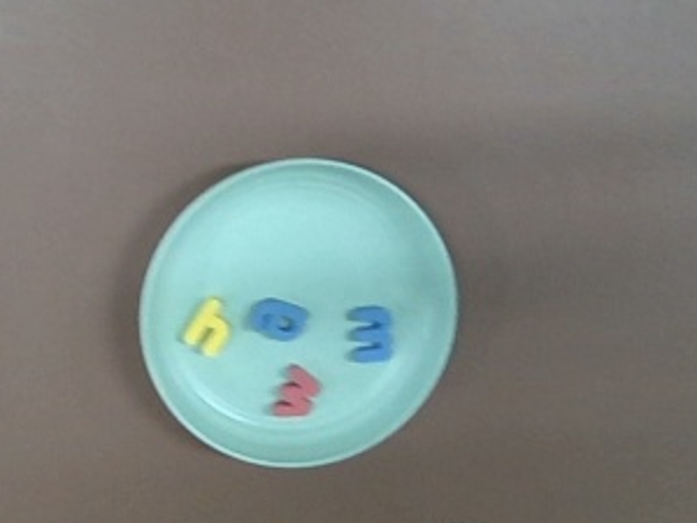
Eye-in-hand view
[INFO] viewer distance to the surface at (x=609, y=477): 676 mm
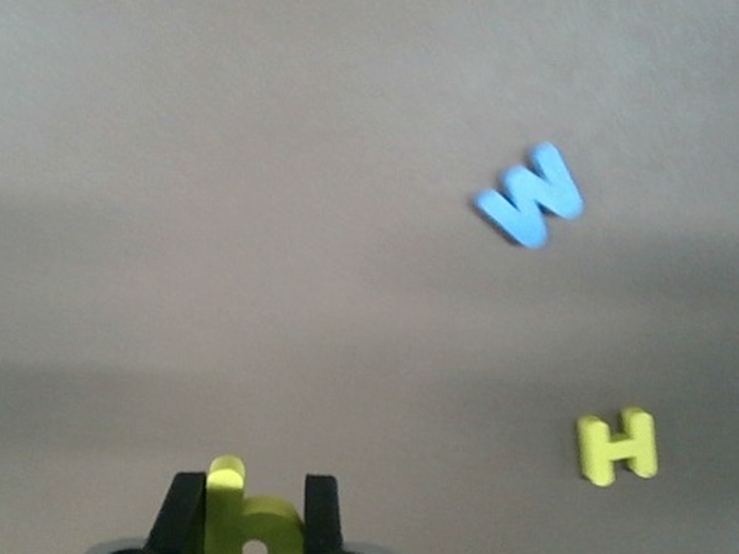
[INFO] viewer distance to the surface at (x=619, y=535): 336 mm
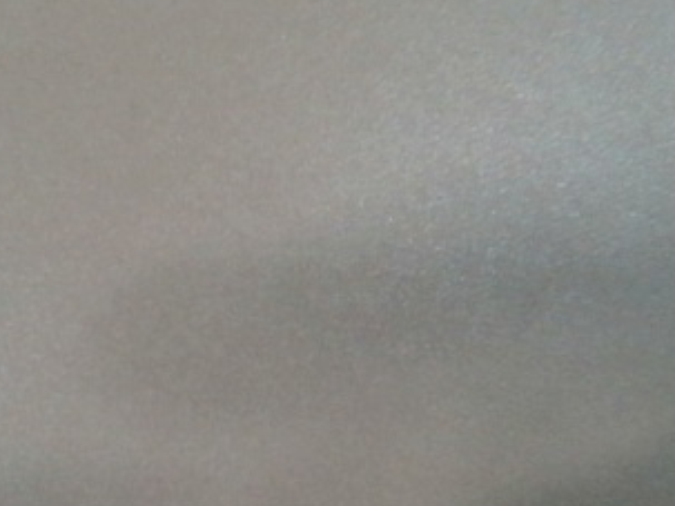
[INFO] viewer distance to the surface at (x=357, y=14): 173 mm
